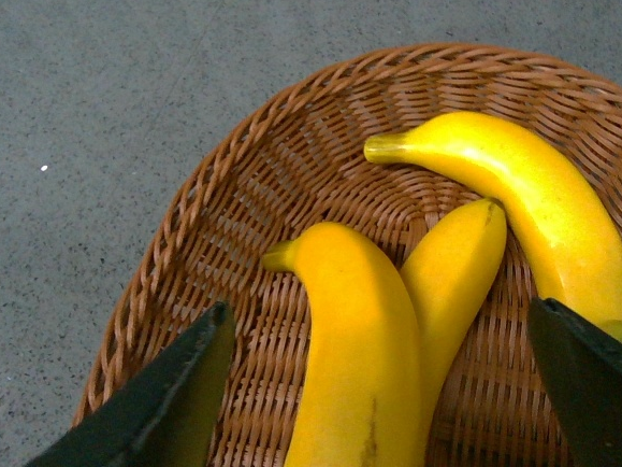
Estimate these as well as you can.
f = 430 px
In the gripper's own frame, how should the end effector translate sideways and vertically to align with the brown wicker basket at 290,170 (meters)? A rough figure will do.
left by 0.03 meters; down by 0.03 meters
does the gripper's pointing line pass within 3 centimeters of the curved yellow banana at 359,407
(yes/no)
no
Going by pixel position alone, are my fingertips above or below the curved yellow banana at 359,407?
above
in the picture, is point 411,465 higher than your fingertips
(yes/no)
no
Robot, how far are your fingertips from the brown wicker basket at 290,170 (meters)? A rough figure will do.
0.16 meters
